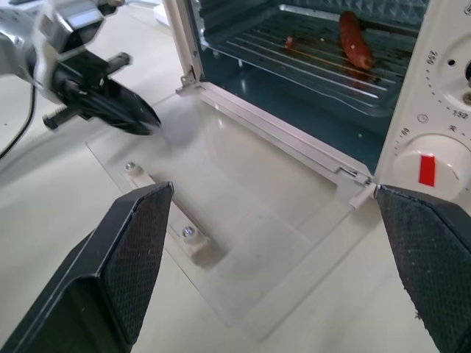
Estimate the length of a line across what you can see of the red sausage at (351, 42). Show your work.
Actual span ≈ 2.2 cm
Opposite edges: (342, 46), (363, 38)
Span in pixels = √((363 − 342)² + (46 − 38)²) = 22 px
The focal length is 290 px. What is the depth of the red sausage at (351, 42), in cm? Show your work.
Depth = focal length × actual span ÷ span in pixels = 290 × 2.2 ÷ 22 = 29.0 cm
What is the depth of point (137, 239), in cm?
7.3
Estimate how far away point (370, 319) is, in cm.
18.9
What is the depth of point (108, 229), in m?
0.068
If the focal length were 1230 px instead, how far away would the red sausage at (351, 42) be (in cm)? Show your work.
Depth = focal length × actual span ÷ span in pixels = 1230 × 2.2 ÷ 22 = 123.0 cm
